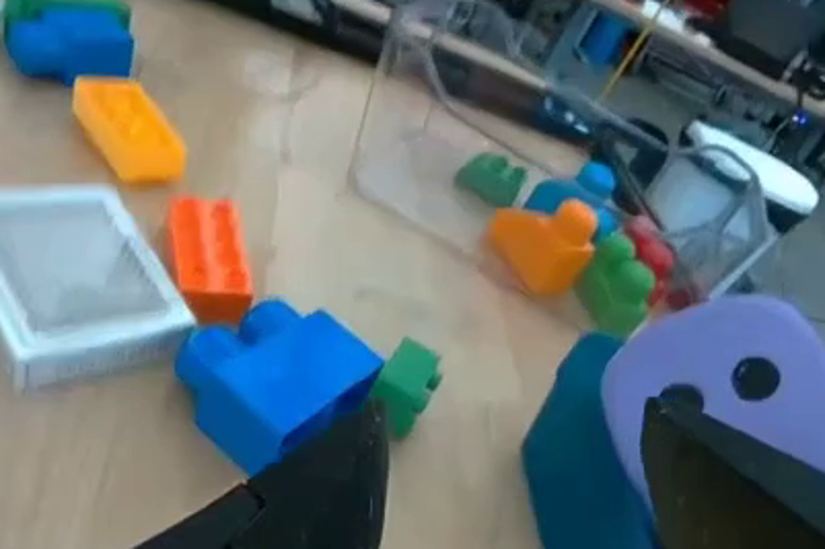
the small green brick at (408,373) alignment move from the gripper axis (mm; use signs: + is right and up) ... (-29, -69)
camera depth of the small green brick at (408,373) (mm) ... 283
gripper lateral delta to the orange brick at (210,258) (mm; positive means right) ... -118
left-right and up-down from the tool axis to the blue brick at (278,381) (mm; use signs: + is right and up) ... (-75, -57)
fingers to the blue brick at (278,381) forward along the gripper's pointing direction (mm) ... 128
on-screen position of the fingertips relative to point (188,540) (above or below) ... above
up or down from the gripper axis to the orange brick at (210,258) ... down
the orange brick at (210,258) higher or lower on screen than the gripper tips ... higher
